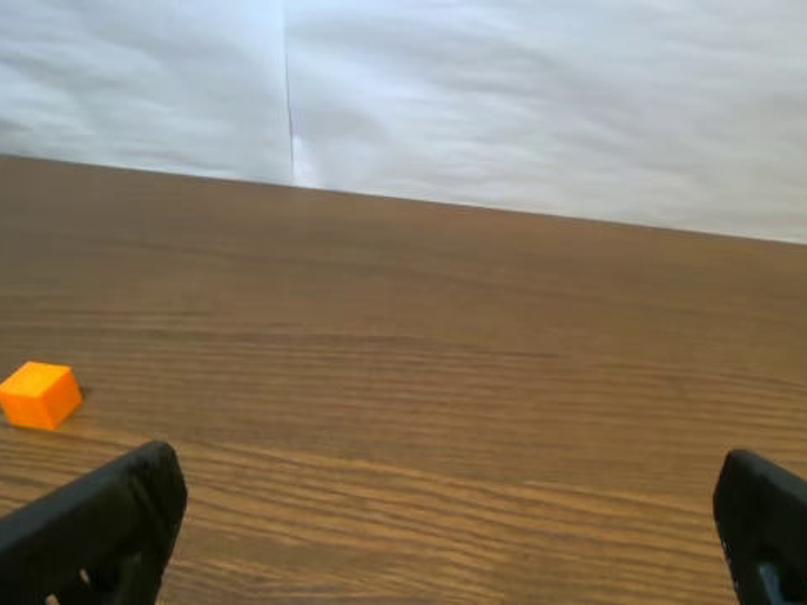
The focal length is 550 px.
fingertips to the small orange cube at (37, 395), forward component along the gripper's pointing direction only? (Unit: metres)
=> 0.165 m
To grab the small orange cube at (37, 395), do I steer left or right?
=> left
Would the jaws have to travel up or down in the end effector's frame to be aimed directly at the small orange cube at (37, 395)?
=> down
